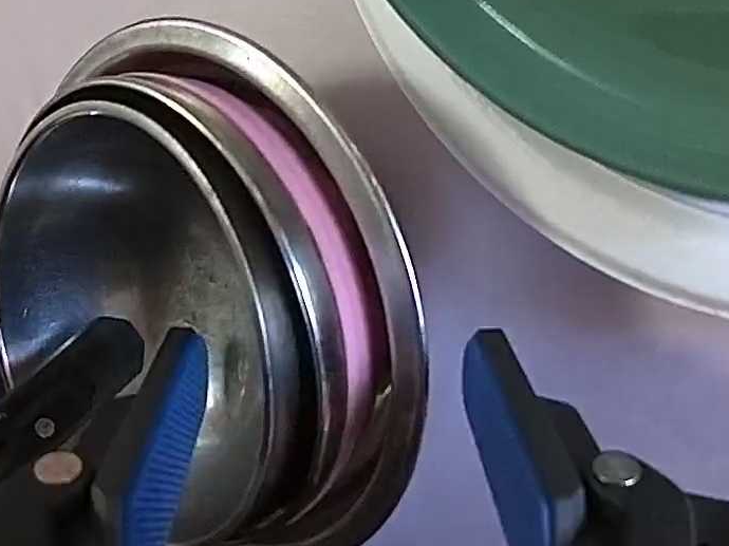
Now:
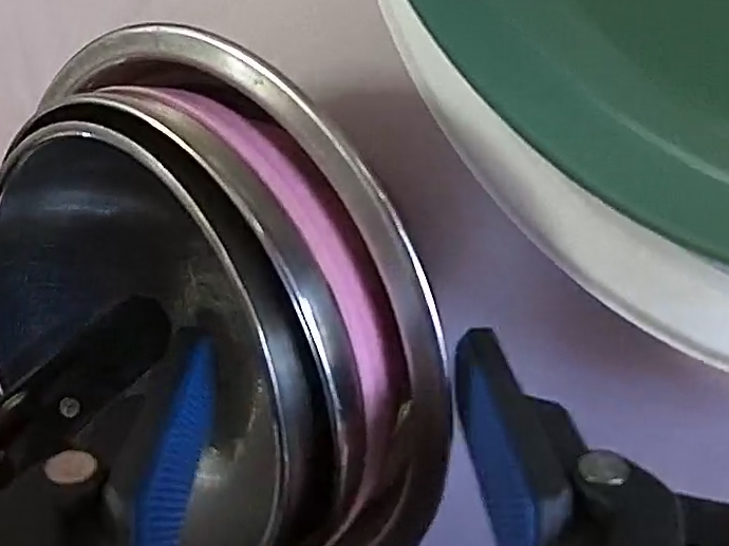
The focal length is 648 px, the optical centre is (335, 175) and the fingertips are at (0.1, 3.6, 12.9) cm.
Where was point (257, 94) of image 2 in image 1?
[258, 80]
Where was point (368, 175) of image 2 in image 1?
[360, 158]
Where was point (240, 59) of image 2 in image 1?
[242, 48]
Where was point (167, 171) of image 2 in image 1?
[176, 142]
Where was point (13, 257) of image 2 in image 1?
[24, 243]
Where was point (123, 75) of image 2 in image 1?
[131, 65]
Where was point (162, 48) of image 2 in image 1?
[168, 39]
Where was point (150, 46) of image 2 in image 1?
[156, 39]
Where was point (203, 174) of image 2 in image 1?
[209, 146]
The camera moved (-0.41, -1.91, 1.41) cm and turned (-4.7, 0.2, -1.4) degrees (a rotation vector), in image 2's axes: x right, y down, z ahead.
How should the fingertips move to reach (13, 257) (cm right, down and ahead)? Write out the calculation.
Same point in image 1: (24, 243)
Lens distortion: large, but it mostly cancels out here
With the camera's turn undone = (24, 243) rotated by (4.7, -0.2, 1.4) degrees = (22, 182)
Disparity in y = 182 - 257 = -75 px
Pixels from centre = 182 - 175 = 7 px
Depth = (focal length * move down - pixels from centre * move ahead) / disparity = (648 * (-1.91) - 7 * 1.41) / (-75) = (-1237.68 - 9.87) / (-75) = -1247.55 / (-75) = 16.6 cm
Right of the camera ≈ -9.0 cm
Down from the camera ≈ 2.3 cm
From the fingertips = (right, down, depth) - fingertips = (-9.0, 2.3, 16.6) - (0.1, 3.6, 12.9) = (-9.1, -1.3, 3.7) cm
Would closing now pinch that exact spot? no
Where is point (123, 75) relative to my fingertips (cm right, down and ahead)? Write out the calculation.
Same point in image 1: (131, 65)
Lens distortion: small
With the camera's turn undone = (131, 65) rotated by (4.7, -0.2, 1.4) degrees = (128, 4)
Disparity in y = 4 - 75 = -71 px
Pixels from centre = 4 - 175 = -171 px
Depth = (focal length * move down - pixels from centre * move ahead) / disparity = (648 * (-1.91) - (-171) * 1.41) / (-71) = (-1237.68 - (-241.11)) / (-71) = -996.57 / (-71) = 14.0 cm
Right of the camera ≈ -4.8 cm
Down from the camera ≈ -2.3 cm
From the fingertips = (right, down, depth) - fingertips = (-4.8, -2.3, 14.0) - (0.1, 3.6, 12.9) = (-4.9, -5.9, 1.1) cm
Would closing now pinch that exact spot? no
